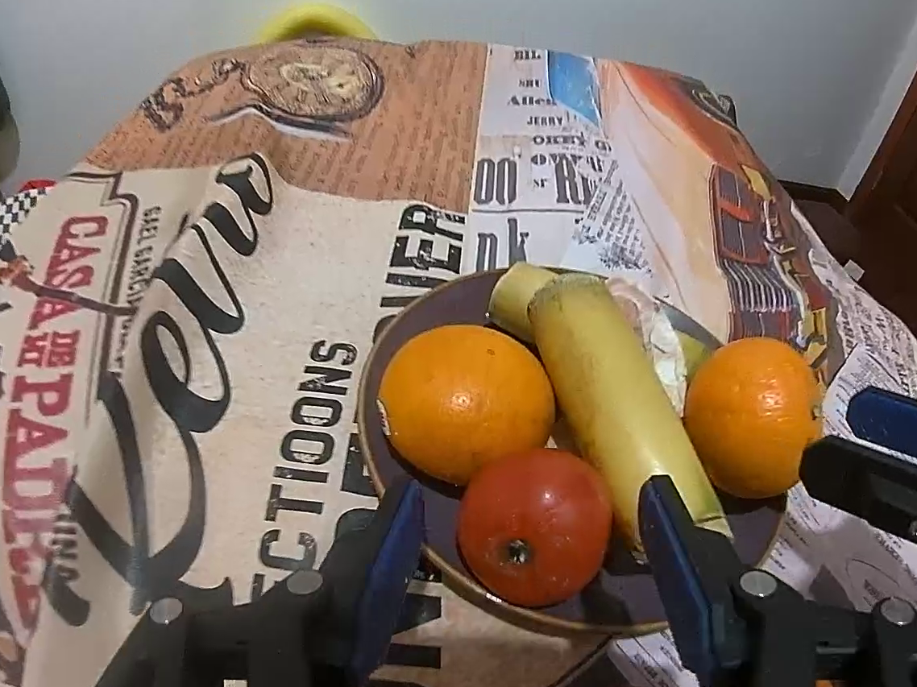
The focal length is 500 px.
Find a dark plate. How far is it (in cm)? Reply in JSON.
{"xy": [367, 414], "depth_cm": 18.1}
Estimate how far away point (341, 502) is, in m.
0.174
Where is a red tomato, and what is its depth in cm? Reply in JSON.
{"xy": [533, 527], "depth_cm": 13.0}
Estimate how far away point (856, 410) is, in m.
0.141
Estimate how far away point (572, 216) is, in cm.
32.5
